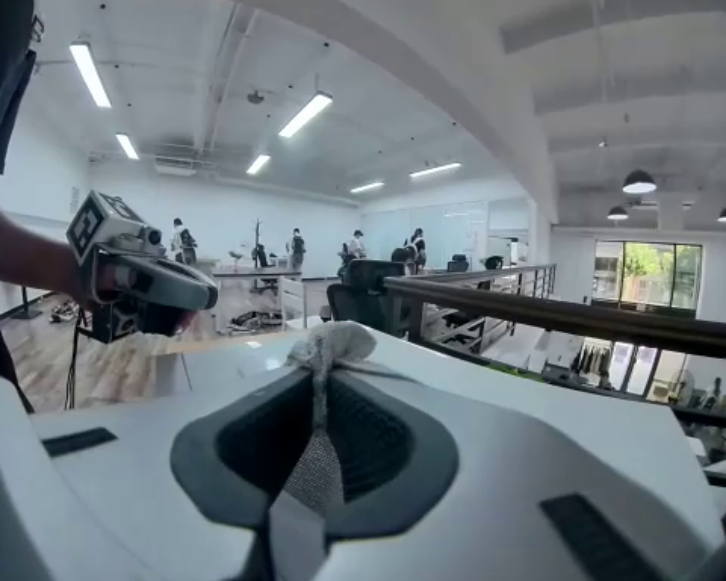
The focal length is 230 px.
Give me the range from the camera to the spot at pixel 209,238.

185.0 inches

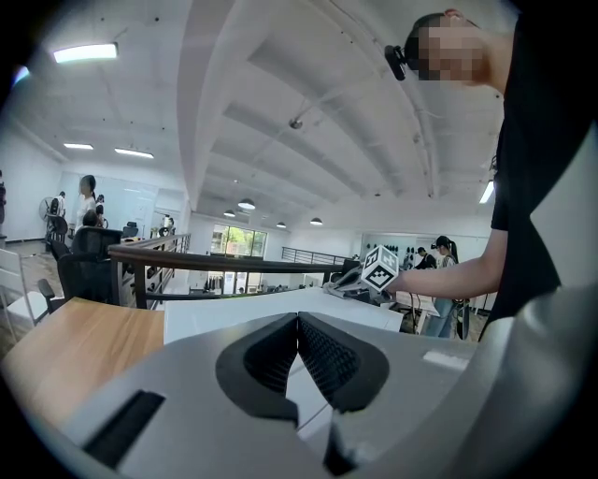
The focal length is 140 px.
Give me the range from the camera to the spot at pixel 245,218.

270.8 inches

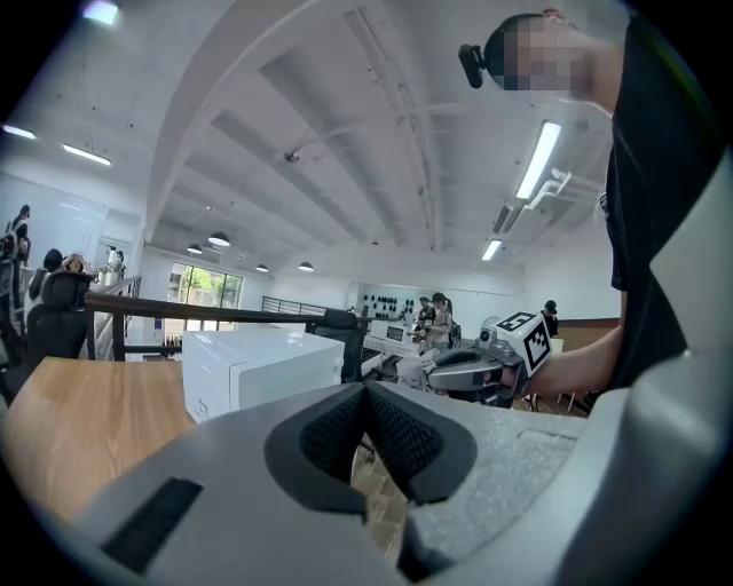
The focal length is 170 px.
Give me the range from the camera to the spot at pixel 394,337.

89.4 inches

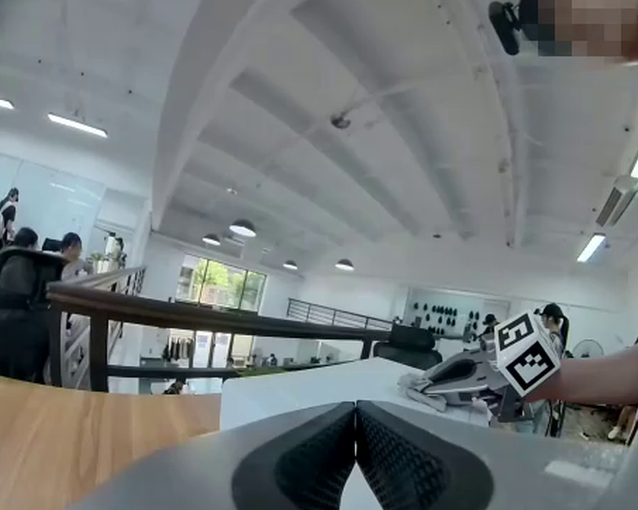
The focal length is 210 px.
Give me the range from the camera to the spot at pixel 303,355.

289.8 inches

